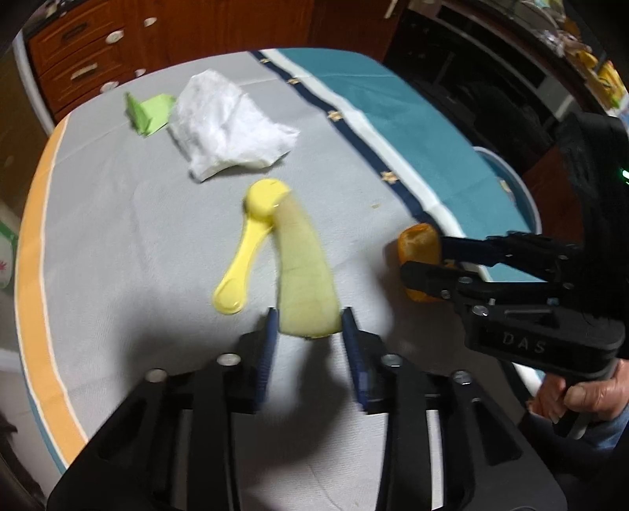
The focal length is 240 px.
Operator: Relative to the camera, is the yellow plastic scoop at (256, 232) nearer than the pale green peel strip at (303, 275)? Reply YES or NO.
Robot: NO
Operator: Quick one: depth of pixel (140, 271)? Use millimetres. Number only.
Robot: 134
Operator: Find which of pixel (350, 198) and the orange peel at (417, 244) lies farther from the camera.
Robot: pixel (350, 198)
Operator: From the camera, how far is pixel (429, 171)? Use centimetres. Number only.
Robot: 22.0
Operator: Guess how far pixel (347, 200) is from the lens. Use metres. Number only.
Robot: 0.183
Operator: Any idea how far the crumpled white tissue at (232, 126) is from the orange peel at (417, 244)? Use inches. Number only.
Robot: 6.0
